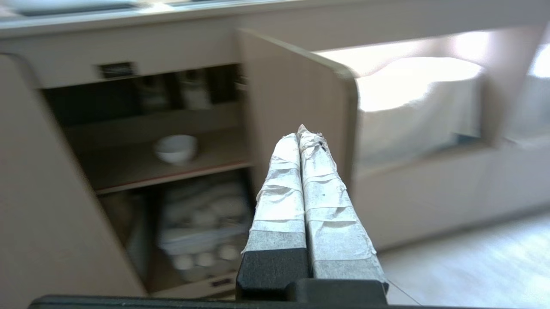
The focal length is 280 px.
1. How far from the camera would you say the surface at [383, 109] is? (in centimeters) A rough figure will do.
The surface at [383, 109] sits about 82 cm away.
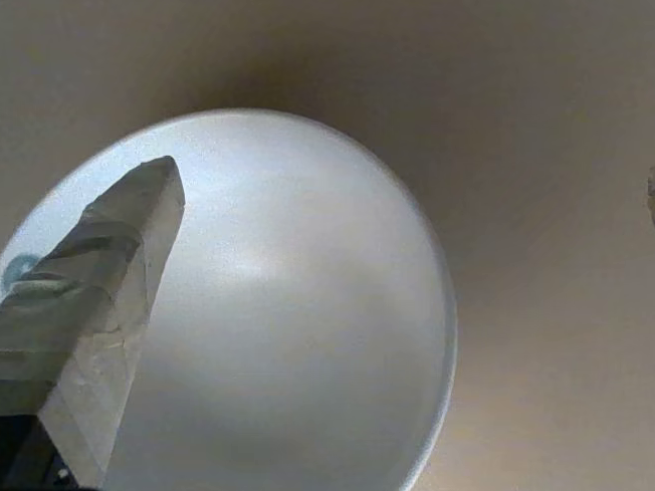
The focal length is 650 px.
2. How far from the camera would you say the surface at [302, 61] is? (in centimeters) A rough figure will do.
The surface at [302, 61] sits about 25 cm away.
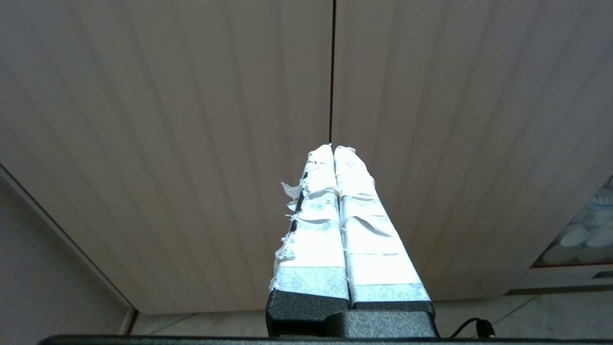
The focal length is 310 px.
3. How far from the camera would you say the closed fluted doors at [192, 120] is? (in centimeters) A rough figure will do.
The closed fluted doors at [192, 120] sits about 36 cm away.
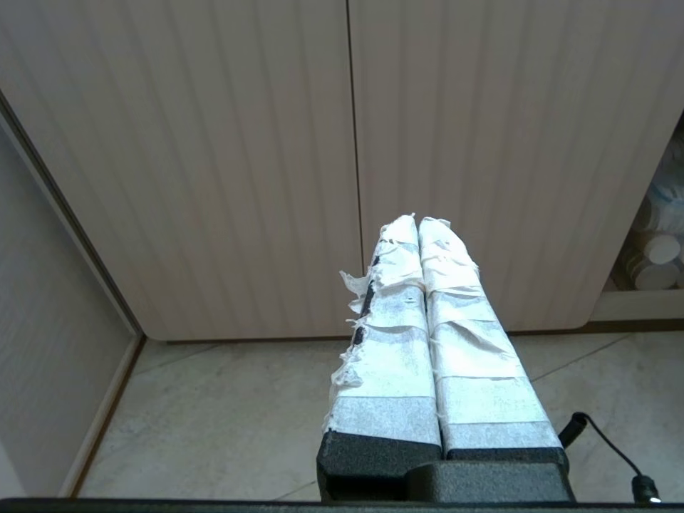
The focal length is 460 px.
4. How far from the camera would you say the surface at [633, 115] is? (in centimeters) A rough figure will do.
The surface at [633, 115] sits about 57 cm away.
